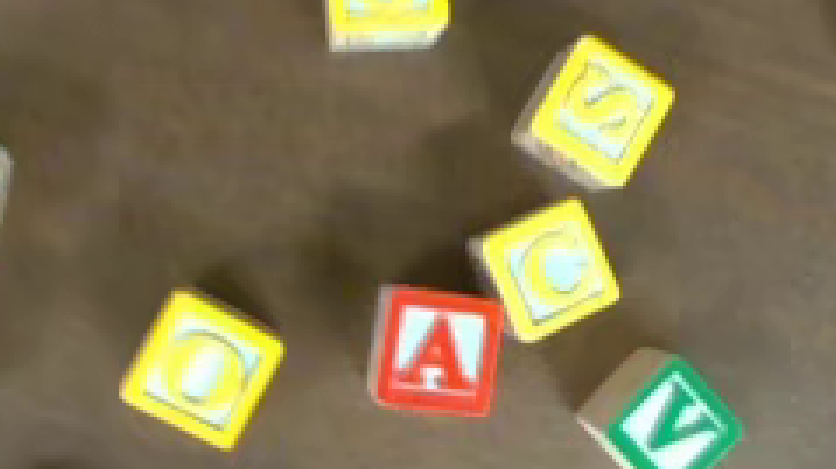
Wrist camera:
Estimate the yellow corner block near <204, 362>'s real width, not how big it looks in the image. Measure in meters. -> To fit around the yellow corner block near <204, 362>, the fingers should spread 0.030 m.
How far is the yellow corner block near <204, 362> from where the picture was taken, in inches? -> The yellow corner block near <204, 362> lies at roughly 11.2 in from the camera.
